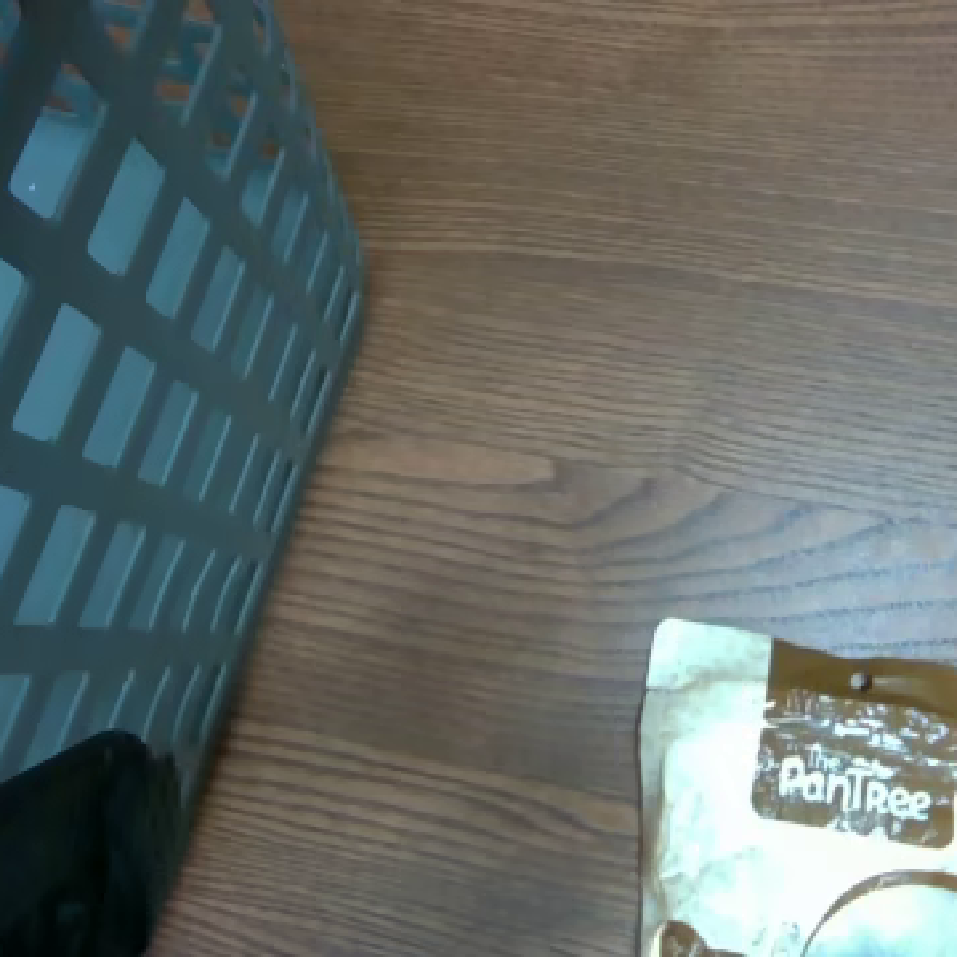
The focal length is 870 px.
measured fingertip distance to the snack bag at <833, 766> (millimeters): 252
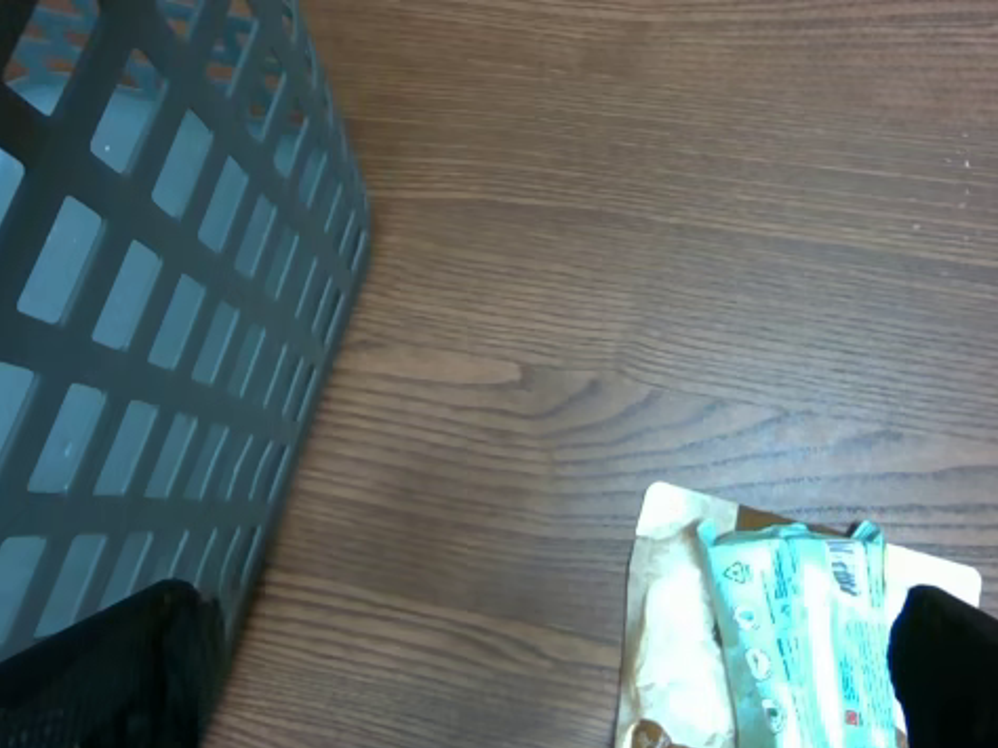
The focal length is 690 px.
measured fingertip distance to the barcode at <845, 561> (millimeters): 239
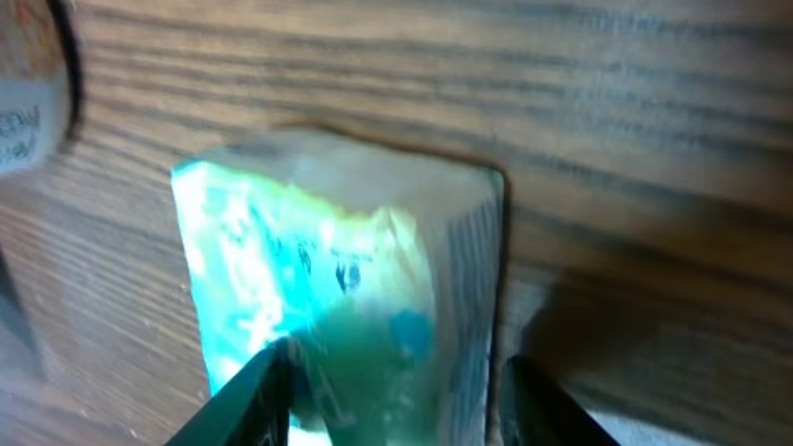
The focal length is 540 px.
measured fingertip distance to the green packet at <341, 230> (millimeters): 33
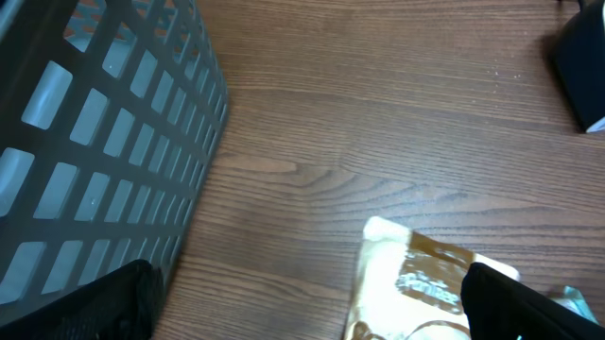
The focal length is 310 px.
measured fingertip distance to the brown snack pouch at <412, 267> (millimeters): 257
